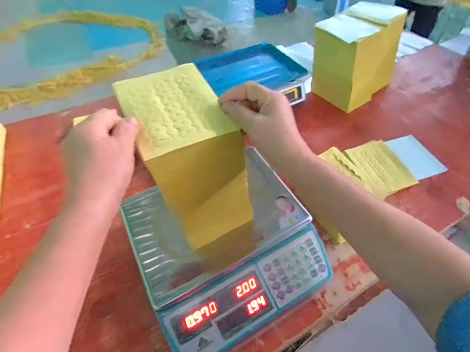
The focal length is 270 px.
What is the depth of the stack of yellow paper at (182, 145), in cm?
43.9
